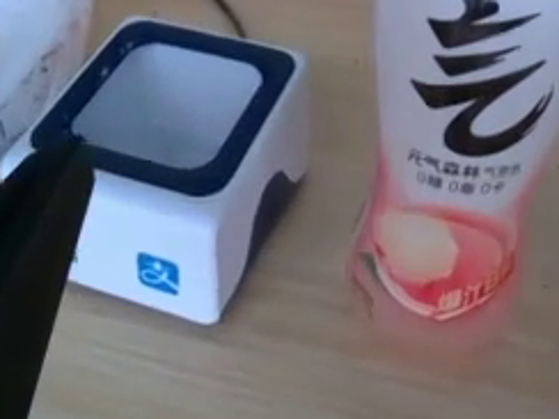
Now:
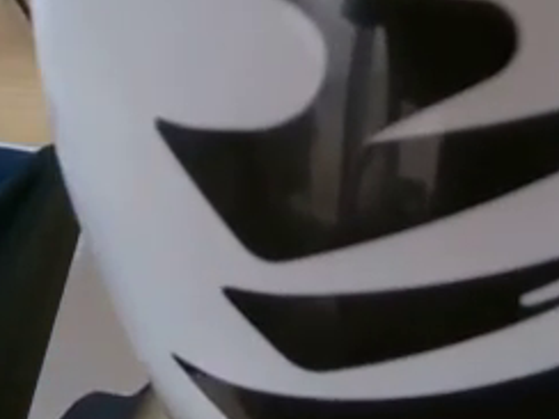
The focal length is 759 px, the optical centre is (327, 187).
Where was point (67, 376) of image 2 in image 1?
[274, 156]
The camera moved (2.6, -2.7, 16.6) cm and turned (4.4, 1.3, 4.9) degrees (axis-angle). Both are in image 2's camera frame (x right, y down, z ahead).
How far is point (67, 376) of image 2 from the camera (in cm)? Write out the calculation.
Match in image 1: (274, 156)
Lens distortion: small
With the camera's turn undone = (274, 156) rotated by (-4.4, -1.3, -4.9) degrees = (257, 220)
Parallax in x = 257 - 67 = 190 px
Pixels from centre = 257 - 327 = -70 px
Depth = (focal length × move right - pixels from centre × move ahead) / parallax = (759 × 2.6 - (-70) × 16.6) / 190 = (1973.4 - (-1162)) / 190 = 3135.4 / 190 = 16.5 cm
